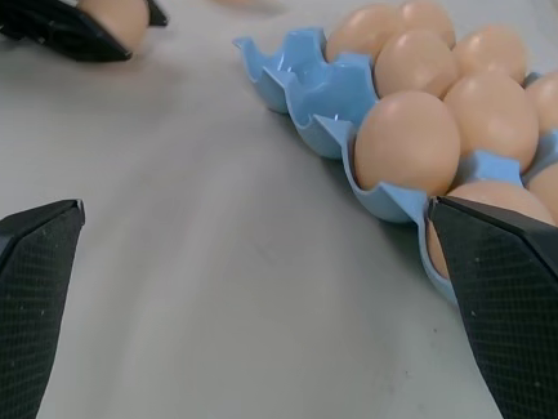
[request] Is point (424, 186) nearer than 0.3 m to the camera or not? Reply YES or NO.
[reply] YES
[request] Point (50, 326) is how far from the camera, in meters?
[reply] 0.083
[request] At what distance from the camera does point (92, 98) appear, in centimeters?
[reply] 26.7
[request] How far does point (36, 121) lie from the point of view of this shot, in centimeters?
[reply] 24.6
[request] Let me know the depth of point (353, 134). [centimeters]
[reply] 22.5
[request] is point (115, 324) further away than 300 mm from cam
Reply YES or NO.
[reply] NO
